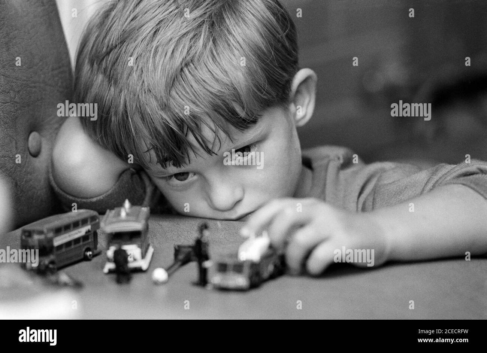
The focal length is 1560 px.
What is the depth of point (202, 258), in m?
1.04
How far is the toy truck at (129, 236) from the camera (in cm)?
106.6
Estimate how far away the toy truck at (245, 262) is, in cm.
103.3
